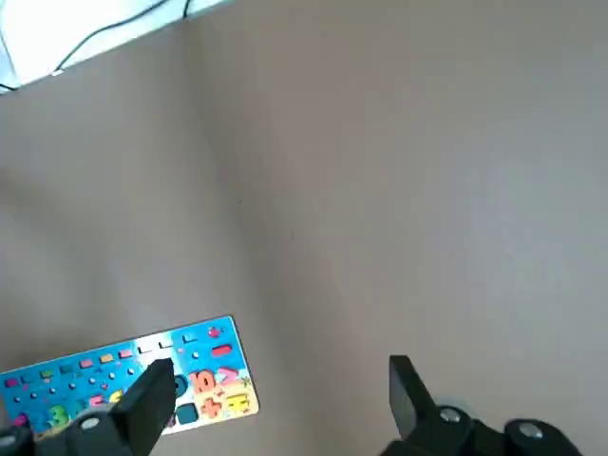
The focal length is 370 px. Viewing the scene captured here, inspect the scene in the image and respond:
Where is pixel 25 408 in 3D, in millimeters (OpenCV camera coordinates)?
(-510, 327, 666)

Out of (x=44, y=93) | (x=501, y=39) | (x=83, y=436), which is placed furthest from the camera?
(x=44, y=93)

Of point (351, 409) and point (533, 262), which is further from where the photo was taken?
point (351, 409)

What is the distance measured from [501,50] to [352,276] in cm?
41.8

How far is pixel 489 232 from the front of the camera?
58.5 cm

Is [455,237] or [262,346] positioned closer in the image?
[455,237]

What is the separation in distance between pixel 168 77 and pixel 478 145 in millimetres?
509

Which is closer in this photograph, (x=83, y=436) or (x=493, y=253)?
(x=83, y=436)

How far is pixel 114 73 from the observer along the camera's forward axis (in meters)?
0.602

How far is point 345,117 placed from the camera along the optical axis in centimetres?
58.4

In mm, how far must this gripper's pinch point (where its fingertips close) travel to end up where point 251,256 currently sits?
467

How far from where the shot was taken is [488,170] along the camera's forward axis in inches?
22.69

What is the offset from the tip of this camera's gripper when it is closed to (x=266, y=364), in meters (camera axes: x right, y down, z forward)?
(-0.058, 0.177, 0.475)

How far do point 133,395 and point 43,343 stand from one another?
2.307 feet

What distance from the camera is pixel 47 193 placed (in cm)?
62.8

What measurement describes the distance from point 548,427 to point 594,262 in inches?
24.91

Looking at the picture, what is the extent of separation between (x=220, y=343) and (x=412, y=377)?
0.564 meters

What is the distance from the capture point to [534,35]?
553mm

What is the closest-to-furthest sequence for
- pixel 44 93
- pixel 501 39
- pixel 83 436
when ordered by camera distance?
pixel 83 436
pixel 501 39
pixel 44 93

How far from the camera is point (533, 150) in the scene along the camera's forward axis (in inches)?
22.40

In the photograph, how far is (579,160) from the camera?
0.566m

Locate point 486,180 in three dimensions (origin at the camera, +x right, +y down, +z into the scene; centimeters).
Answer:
(28.7, -7.9, 57.8)

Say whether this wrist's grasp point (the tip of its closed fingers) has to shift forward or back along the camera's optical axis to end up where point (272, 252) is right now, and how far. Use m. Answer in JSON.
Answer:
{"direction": "forward", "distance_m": 0.457}

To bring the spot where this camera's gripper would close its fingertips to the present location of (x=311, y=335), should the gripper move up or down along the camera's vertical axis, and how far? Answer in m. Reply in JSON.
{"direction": "down", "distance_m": 0.125}

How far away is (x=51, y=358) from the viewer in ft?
2.147

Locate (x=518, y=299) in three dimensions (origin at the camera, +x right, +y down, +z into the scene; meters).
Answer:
(0.345, 0.114, 0.592)

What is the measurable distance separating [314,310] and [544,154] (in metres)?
0.440
